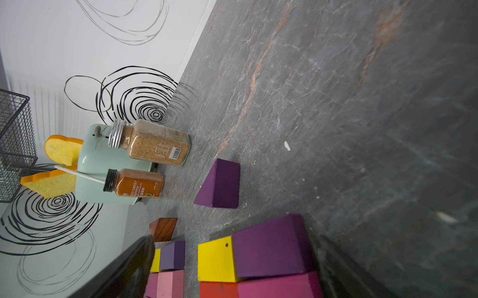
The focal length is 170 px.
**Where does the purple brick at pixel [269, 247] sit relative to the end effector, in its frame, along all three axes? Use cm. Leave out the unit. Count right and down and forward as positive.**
(2.2, 1.4, 0.8)

